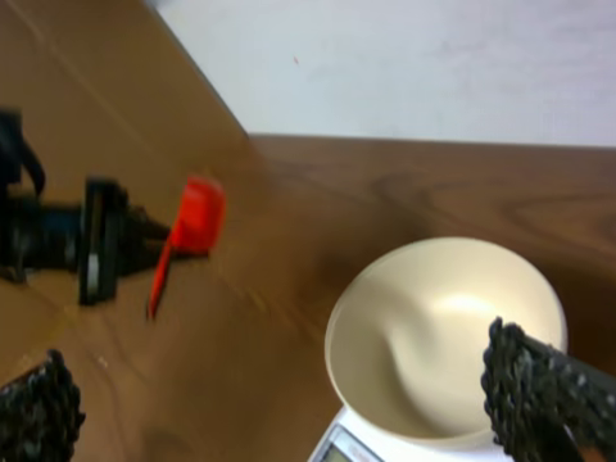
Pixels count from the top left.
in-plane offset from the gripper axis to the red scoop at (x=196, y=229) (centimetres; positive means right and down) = [-5.7, 6.9]
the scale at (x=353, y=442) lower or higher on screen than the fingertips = lower
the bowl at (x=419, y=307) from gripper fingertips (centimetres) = 32.5
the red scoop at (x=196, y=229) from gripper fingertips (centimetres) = 25.2
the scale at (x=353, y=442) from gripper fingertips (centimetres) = 32.0
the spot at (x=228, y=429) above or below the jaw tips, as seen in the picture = below
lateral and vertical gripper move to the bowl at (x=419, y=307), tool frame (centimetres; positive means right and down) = [14.0, 15.4]
